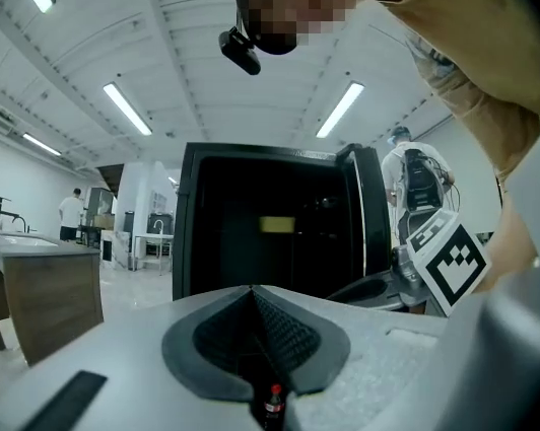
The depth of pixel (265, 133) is 2.93 metres.
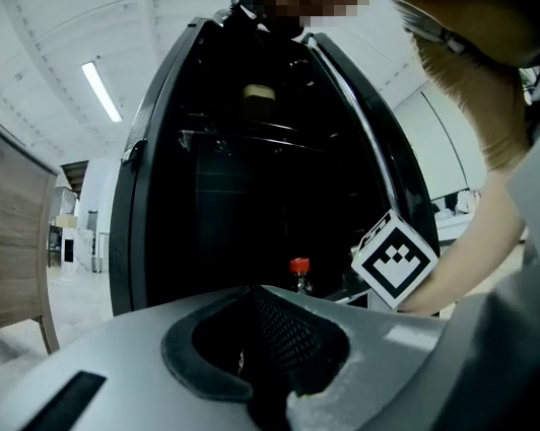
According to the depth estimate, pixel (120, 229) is 0.09 metres from the camera.
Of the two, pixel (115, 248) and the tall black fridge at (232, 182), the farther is the tall black fridge at (232, 182).
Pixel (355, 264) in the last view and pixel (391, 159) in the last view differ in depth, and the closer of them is pixel (355, 264) in the last view.
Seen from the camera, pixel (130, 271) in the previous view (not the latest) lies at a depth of 2.36 metres.
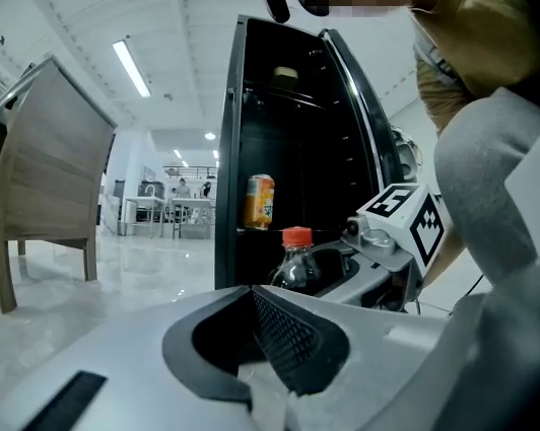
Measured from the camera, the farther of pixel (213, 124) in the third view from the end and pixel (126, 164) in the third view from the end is pixel (126, 164) in the third view from the end.
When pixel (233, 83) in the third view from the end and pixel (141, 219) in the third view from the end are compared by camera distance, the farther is pixel (141, 219) in the third view from the end.
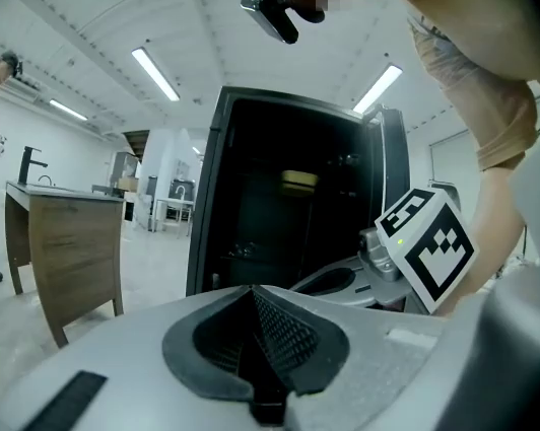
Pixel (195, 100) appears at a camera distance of 2.06 metres.
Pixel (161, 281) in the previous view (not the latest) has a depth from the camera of 0.60 metres.
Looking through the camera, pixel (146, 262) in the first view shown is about 2.80 metres away.
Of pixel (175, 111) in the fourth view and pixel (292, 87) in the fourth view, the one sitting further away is pixel (175, 111) in the fourth view.
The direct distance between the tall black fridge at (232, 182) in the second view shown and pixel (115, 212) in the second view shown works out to 0.36 metres.
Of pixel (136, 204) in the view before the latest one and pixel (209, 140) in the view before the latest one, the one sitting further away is pixel (209, 140) in the view before the latest one.
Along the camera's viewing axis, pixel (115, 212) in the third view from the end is 0.09 metres out.
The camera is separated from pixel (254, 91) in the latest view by 0.27 metres.
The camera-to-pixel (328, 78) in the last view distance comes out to 1.80 metres.
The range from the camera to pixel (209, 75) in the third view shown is 2.01 metres.
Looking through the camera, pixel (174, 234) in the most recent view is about 3.19 metres away.
